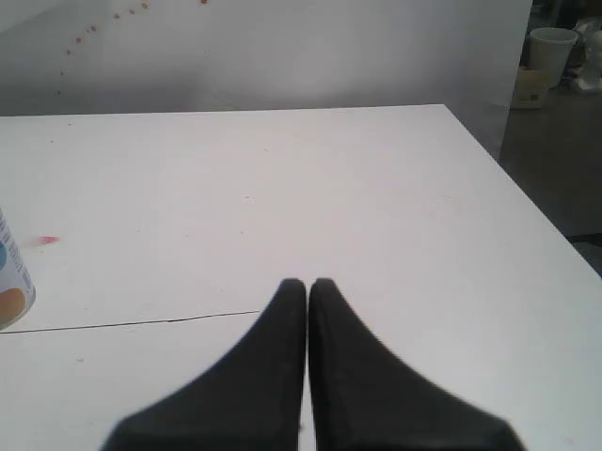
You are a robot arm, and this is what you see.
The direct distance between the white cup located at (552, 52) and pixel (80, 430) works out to 3.096 m.
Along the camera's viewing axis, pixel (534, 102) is 2.812 m out.
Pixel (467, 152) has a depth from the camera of 0.584 m.
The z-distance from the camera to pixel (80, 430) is 0.279 m.
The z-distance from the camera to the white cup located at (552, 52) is 2.721 m.
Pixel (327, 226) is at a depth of 0.452 m.
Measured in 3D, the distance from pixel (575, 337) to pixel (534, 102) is 2.842 m.
